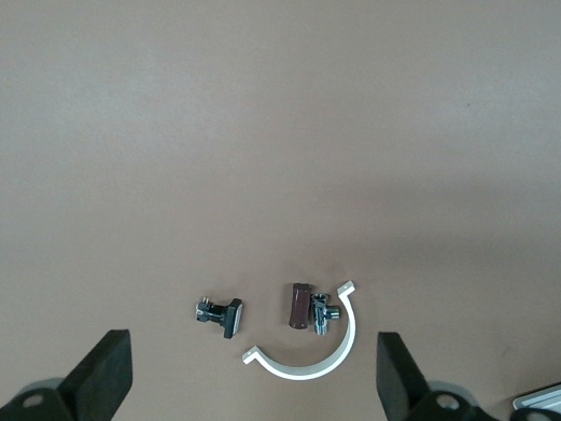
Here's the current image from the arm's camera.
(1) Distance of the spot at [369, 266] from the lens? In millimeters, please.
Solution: That's 623 mm.
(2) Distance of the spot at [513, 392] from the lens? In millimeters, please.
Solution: That's 663 mm.
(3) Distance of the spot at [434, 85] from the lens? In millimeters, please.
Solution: That's 581 mm.
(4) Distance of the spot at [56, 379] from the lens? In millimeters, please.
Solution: That's 640 mm.
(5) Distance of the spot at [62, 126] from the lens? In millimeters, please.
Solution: That's 578 mm.
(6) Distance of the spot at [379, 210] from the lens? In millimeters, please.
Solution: That's 609 mm.
